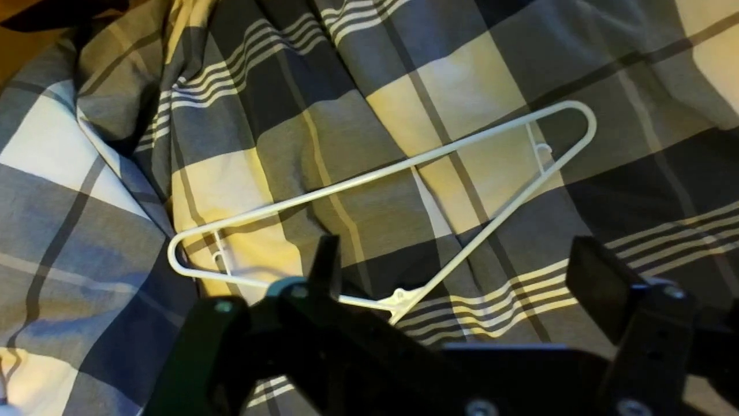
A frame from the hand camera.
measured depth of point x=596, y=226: 36.6 centimeters.
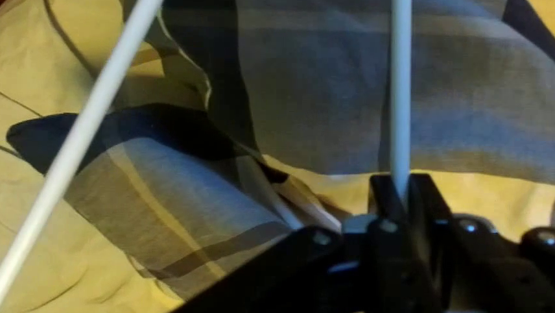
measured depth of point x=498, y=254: 10.9 centimeters.
